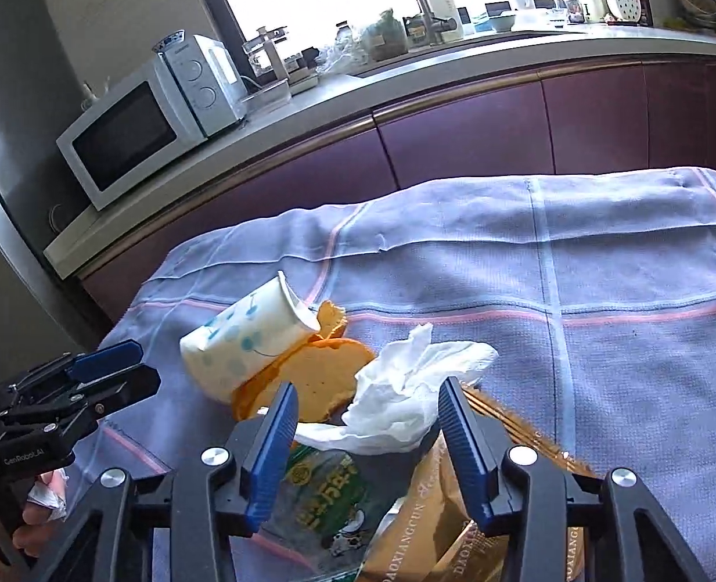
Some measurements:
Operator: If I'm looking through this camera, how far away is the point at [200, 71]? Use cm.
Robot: I'd say 63.8 cm.
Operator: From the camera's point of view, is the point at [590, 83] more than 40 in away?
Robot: no
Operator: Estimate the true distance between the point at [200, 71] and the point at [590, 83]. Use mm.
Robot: They're about 859 mm apart.
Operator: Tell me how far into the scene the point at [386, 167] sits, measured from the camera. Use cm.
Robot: Estimated at 63.1 cm.
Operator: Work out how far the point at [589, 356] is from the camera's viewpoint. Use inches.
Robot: I'd estimate 6.2 in.
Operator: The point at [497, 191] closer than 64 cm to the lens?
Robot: yes
